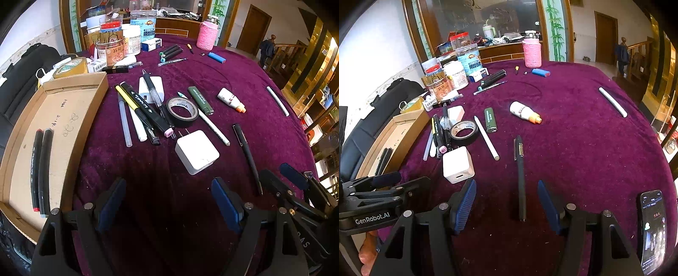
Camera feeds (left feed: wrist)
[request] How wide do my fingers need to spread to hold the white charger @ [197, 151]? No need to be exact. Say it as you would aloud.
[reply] five centimetres
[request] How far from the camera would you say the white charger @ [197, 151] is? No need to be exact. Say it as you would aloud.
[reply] seventeen centimetres
